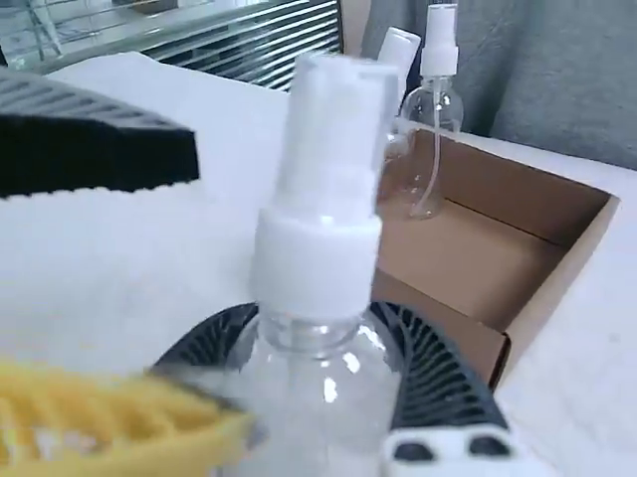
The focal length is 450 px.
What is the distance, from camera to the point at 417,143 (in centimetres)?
35.7

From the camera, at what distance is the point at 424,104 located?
0.322 meters

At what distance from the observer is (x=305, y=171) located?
0.280 feet

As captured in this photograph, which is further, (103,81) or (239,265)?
(103,81)

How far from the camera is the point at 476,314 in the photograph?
0.948 feet

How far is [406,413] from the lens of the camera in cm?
8.6

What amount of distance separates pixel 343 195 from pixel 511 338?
14.7 cm

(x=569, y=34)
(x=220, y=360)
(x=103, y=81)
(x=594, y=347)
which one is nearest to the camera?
(x=220, y=360)

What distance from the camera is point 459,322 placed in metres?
0.212

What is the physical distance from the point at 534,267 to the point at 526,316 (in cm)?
12.6

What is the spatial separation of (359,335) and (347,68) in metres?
0.059

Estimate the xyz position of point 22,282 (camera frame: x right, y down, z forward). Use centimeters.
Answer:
(-21.7, 3.1, 32.1)

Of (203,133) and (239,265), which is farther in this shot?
(203,133)

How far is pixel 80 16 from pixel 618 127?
92.0 cm

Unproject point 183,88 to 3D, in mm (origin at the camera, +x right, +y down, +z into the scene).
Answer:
(-202, -211, 634)

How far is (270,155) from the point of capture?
479 millimetres

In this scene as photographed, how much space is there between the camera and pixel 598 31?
16.81 inches

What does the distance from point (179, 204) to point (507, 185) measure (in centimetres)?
27.6

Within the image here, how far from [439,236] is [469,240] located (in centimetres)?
2.3

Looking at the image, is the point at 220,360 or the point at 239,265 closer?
the point at 220,360

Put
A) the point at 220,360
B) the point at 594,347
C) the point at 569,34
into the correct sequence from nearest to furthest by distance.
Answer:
1. the point at 220,360
2. the point at 594,347
3. the point at 569,34

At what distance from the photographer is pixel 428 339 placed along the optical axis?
109 mm

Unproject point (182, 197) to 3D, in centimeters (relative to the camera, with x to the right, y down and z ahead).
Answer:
(-13.3, -3.8, 41.2)
